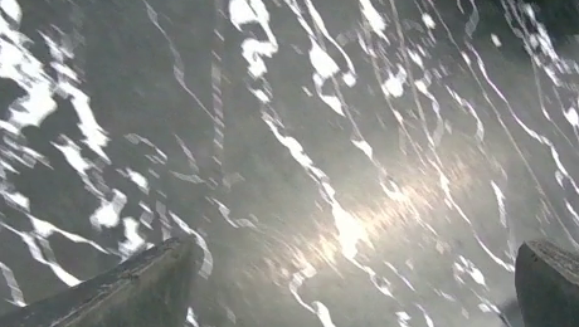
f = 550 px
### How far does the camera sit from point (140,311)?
0.118 meters

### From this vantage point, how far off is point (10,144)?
0.335 meters

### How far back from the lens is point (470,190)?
0.335 meters

